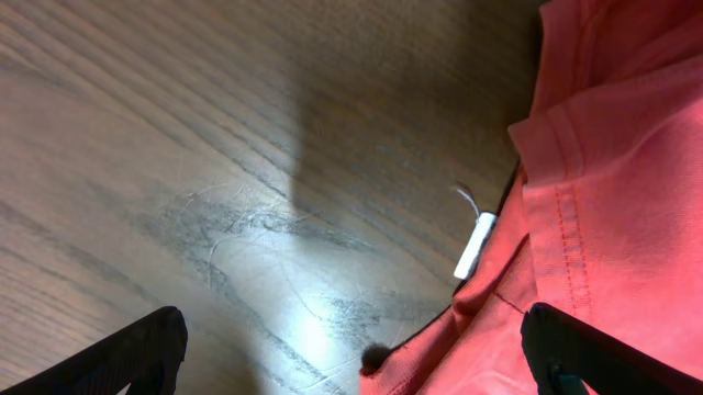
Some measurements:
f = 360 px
[request] What advance is still needed to bring the fingertips level with the cloth at 594,251? Roughly is fine. Write numbers in words.
[reply] Five centimetres.
[request] Left/right offset of the cloth at 594,251 with respect to the end effector? Roughly is fine. Write numbers in words.
[reply] Right: ten centimetres.
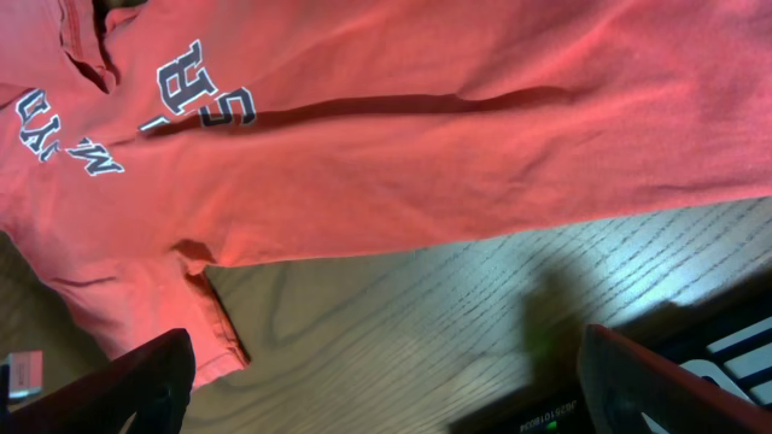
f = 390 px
[request] What advance is still needed to bring the fingertips level with the T-shirt at 245,132? Roughly is fine. Write numbers in words.
[reply] Twenty centimetres.
[request] Left/right offset of the T-shirt at 245,132 with respect to the end effector? Roughly is fine. Write numbers in words.
[reply] Left: ten centimetres.
